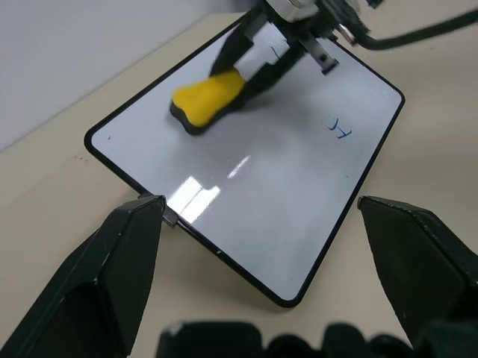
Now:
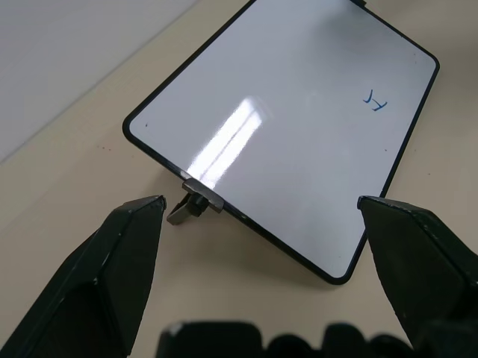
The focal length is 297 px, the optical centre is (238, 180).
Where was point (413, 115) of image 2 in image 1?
[375, 146]
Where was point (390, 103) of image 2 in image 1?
[355, 131]
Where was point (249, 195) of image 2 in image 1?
[205, 213]
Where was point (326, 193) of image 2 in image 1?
[284, 216]
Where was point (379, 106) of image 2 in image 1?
[343, 134]
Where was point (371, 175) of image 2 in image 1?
[330, 201]
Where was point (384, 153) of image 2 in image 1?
[344, 180]
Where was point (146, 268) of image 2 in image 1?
on the gripper
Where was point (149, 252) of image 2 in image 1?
on the gripper
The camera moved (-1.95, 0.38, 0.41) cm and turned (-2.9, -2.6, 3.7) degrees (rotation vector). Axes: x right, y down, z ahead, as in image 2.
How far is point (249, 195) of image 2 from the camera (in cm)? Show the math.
Match in image 1: (205, 213)
Lens distortion: small
With the camera's turn undone = (205, 213) rotated by (2.9, 2.6, -3.7) degrees = (220, 199)
Disparity in x = 220 - 249 = -29 px
Pixels from centre = 220 - 238 = -18 px
Depth = (focal length · move right - pixels from centre · move ahead) / disparity = (297 · (-1.95) - (-18) · 0.41) / (-29) = (-579.15 - (-7.38)) / (-29) = -571.77 / (-29) = 19.7 cm
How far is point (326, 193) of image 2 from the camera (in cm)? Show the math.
Match in image 1: (284, 216)
Lens distortion: small
With the camera's turn undone = (284, 216) rotated by (2.9, 2.6, -3.7) degrees = (299, 198)
Disparity in x = 299 - 326 = -27 px
Pixels from centre = 299 - 238 = 61 px
Depth = (focal length · move right - pixels from centre · move ahead) / disparity = (297 · (-1.95) - 61 · 0.41) / (-27) = (-579.15 - 25.01) / (-27) = -604.16 / (-27) = 22.4 cm
